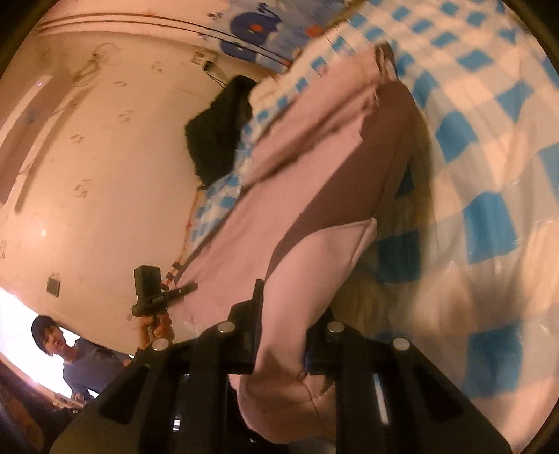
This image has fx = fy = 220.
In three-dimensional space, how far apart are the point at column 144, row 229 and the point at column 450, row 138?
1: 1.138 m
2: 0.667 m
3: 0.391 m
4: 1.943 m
1: 1.138 m
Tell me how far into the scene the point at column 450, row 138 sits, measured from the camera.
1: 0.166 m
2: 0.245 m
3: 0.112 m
1: 0.166 m
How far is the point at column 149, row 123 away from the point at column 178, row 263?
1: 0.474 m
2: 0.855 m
2: 0.855 m
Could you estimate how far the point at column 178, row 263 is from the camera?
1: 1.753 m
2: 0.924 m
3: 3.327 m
2: 0.924 m
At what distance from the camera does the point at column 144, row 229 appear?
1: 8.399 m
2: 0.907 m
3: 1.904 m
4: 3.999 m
2: 0.907 m
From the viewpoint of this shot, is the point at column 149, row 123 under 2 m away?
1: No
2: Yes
2: Yes
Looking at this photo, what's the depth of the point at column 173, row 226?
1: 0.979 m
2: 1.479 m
1: 0.979 m
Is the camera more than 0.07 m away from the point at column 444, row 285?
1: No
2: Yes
2: Yes
